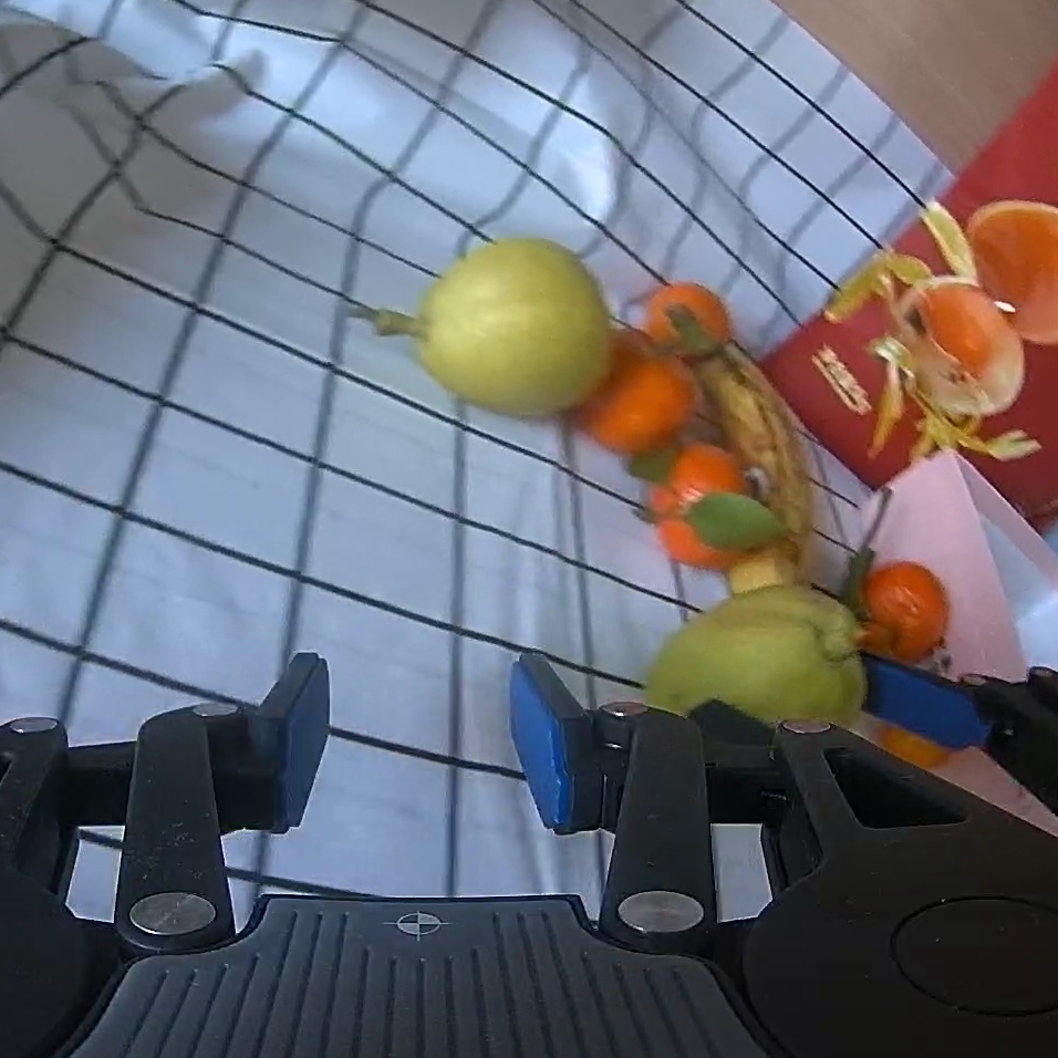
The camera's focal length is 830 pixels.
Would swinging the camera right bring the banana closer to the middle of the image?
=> yes
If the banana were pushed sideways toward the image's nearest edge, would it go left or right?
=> right
